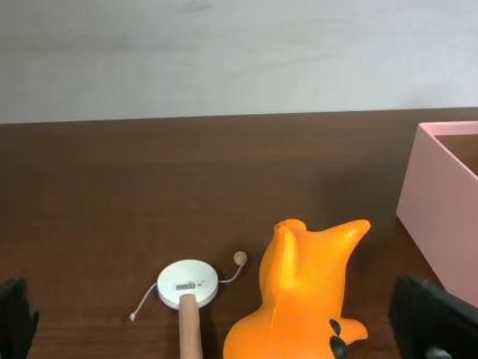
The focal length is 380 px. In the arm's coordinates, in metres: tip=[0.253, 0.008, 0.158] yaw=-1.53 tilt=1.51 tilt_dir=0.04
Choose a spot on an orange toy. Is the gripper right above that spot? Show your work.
Orange toy: pixel (292, 336)
Spot straight below the gripper: below the image
Offset right in the image: about 0.039 m
Offset up in the image: about 0.066 m
Image right, in the arm's axes = (cos(yaw), sin(yaw)) = (cos(-1.53), sin(-1.53)) = (0.041, -0.999)
Image up, in the arm's axes = (-sin(yaw), cos(yaw)) = (0.999, 0.041)
Move = offset right * image right + offset up * image up = 0.039 * (0.041, -0.999) + 0.066 * (0.999, 0.041) = (0.068, -0.036) m
Goal = tip + move = (0.253, 0.008) + (0.068, -0.036) = (0.321, -0.028) m
Distance to move = sqrt(0.068^2 + (-0.036)^2) = 0.077 m
Lined up (within 0.02 m)? 0.077 >= 0.02, so no
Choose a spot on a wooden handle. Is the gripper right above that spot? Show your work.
Wooden handle: pixel (189, 339)
Spot straight below the gripper: below the image
Offset right in the image: about -0.023 m
Offset up in the image: about 0.096 m
Image right, in the arm's axes = (cos(yaw), sin(yaw)) = (cos(-1.53), sin(-1.53)) = (0.041, -0.999)
Image up, in the arm's axes = (-sin(yaw), cos(yaw)) = (0.999, 0.041)
Move = offset right * image right + offset up * image up = -0.023 * (0.041, -0.999) + 0.096 * (0.999, 0.041) = (0.095, 0.027) m
Goal = tip + move = (0.253, 0.008) + (0.095, 0.027) = (0.348, 0.035) m
Distance to move = sqrt(0.095^2 + 0.027^2) = 0.099 m
Lined up (within 0.02 m)? 0.099 >= 0.02, so no
